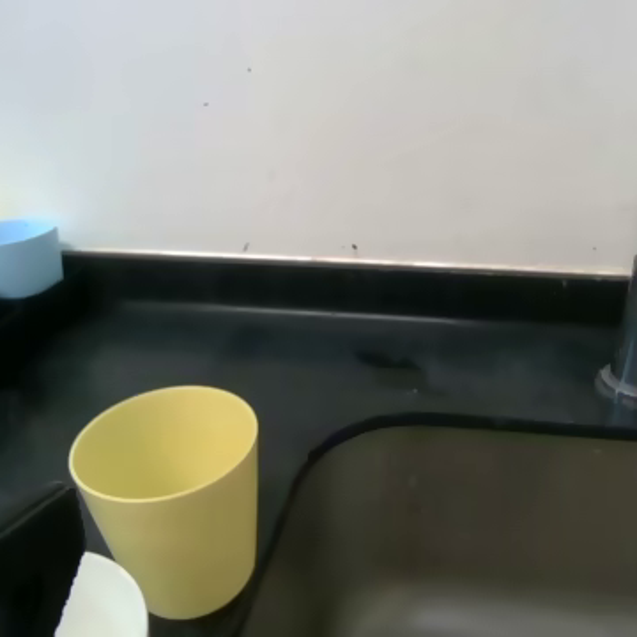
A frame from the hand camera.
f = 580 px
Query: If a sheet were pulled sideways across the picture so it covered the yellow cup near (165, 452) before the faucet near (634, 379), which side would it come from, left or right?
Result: left
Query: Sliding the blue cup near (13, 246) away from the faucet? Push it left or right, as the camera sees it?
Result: left
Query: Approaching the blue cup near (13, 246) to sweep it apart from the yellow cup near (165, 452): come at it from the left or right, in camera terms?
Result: right
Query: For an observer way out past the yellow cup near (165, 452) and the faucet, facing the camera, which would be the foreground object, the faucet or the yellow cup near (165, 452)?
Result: the faucet
